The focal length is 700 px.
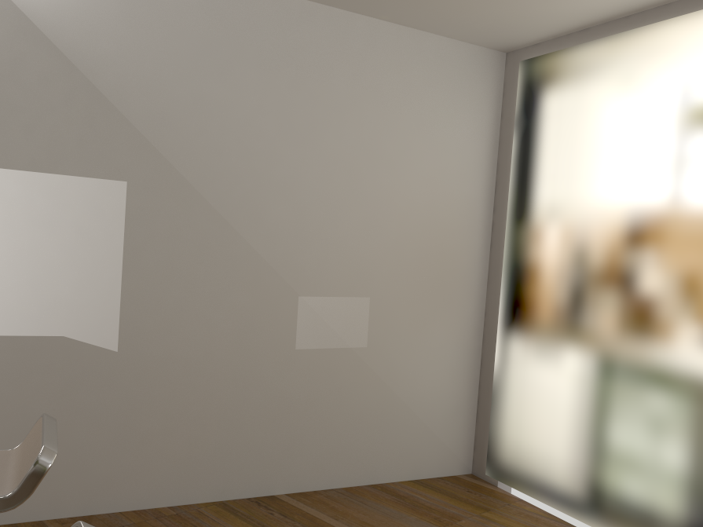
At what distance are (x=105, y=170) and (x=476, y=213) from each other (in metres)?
2.29

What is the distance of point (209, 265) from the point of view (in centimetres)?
364

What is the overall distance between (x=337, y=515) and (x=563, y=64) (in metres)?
2.83

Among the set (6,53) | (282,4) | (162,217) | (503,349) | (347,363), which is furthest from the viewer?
(503,349)

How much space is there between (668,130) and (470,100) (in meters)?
1.32

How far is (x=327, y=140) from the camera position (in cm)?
393

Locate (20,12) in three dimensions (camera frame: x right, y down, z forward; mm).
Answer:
(-1502, -1138, 3140)

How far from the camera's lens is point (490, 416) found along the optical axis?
442cm

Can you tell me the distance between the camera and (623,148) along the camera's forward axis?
3654 mm

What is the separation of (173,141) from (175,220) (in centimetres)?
40

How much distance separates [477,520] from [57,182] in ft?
9.08

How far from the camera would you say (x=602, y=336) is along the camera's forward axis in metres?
3.70

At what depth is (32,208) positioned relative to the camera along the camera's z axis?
3.21 metres

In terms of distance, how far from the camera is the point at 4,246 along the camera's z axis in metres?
3.16

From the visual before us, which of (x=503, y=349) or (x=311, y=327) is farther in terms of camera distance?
(x=503, y=349)

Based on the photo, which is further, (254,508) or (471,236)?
(471,236)

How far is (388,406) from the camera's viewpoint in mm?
4234

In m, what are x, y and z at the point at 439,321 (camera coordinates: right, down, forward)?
(0.55, 0.36, 4.38)

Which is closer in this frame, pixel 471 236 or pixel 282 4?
pixel 282 4

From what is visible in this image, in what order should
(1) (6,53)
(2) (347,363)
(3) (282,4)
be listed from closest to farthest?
(1) (6,53), (3) (282,4), (2) (347,363)

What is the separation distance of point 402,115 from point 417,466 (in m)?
2.16

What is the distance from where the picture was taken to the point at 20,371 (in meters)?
3.22

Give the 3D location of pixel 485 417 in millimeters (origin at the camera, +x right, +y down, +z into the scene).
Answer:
(859, 991, 4501)
